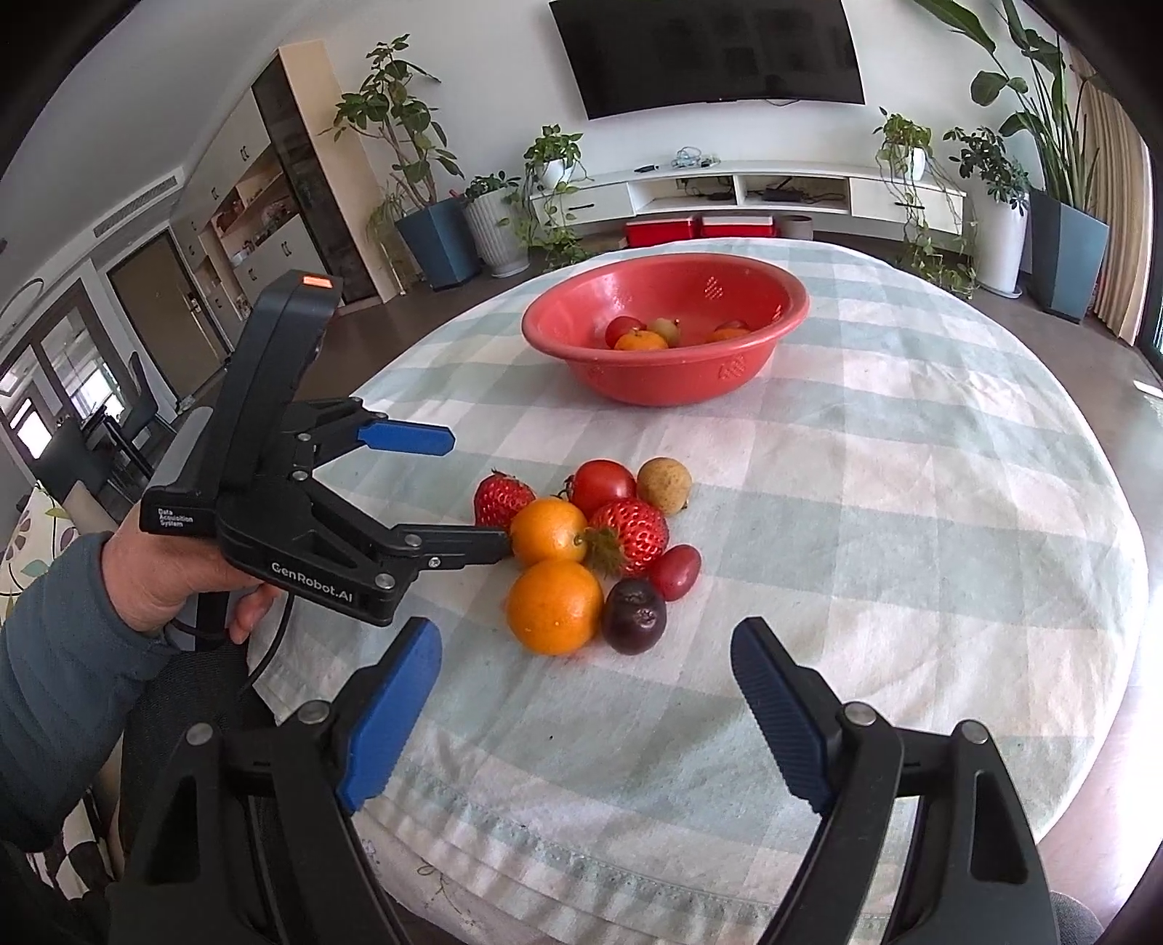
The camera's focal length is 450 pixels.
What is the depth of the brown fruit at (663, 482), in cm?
21.3
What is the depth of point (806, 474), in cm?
21.1
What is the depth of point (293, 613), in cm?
22.8
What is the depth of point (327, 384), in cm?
197.3
